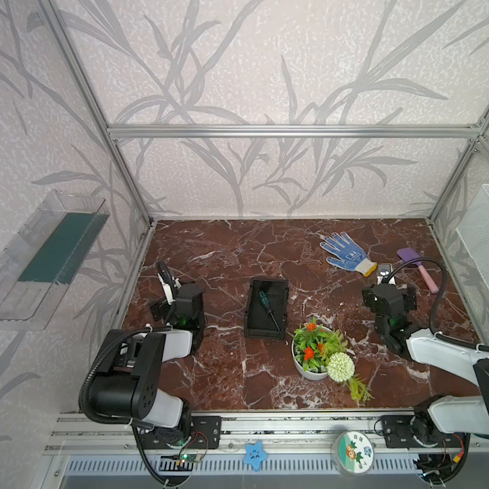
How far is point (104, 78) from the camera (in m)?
0.852
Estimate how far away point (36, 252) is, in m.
0.703
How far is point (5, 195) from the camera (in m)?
0.629
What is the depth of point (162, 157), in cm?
105.3
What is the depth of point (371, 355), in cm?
88.5
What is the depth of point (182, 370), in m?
0.855
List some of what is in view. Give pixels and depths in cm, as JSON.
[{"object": "black plastic bin", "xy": [266, 314], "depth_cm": 96.0}, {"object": "green handled screwdriver", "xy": [262, 296], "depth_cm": 97.8}, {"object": "potted artificial flower plant", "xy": [320, 351], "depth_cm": 70.0}, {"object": "blue dotted work glove", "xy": [350, 258], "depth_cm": 110.7}]
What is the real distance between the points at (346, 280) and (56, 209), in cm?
89.1
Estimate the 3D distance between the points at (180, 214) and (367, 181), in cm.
77.0
